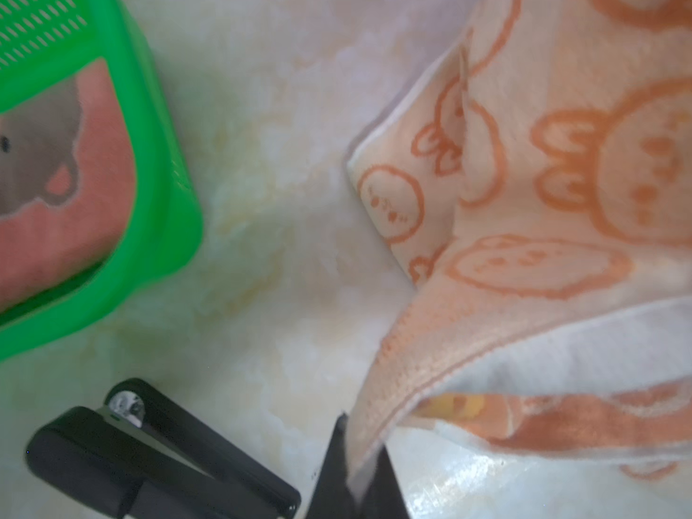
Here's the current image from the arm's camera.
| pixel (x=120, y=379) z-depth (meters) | 0.239 |
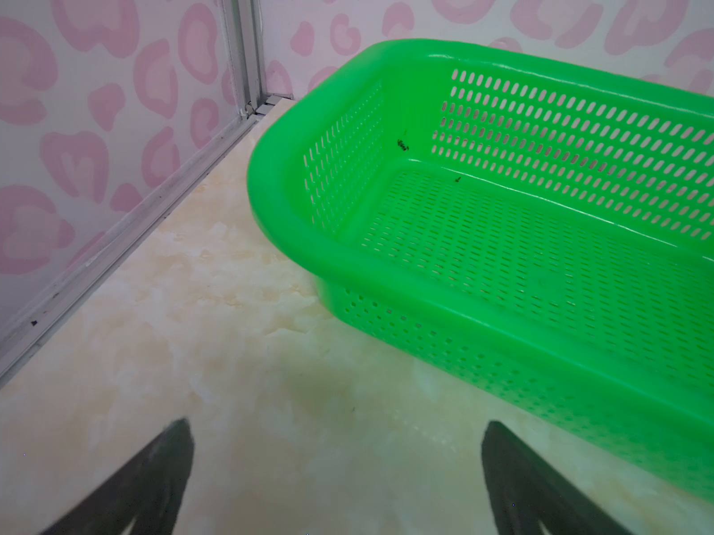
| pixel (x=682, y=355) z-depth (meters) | 0.215 |
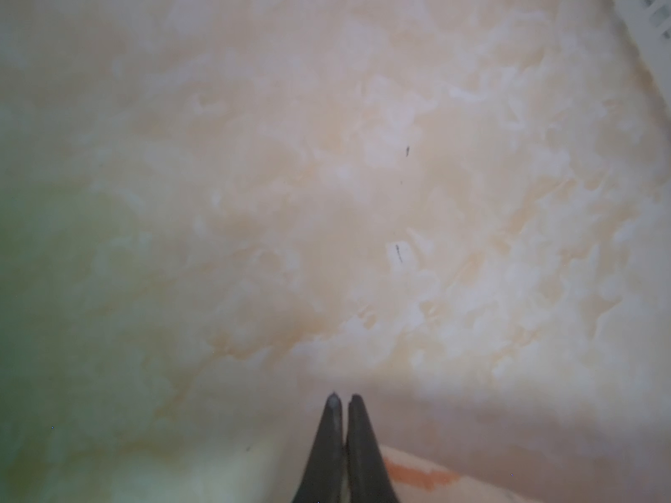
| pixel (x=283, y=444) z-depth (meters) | 0.115 |
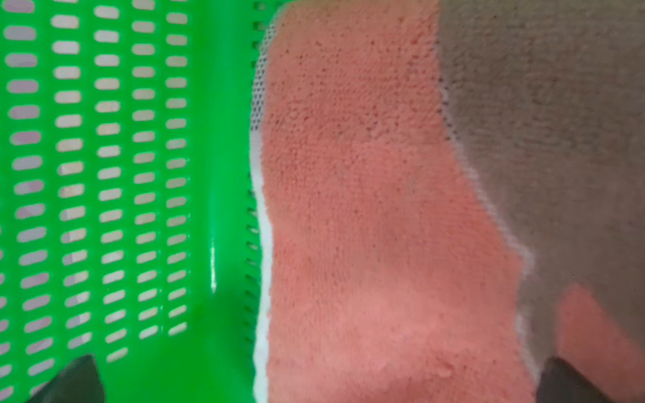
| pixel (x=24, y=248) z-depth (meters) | 0.135 |
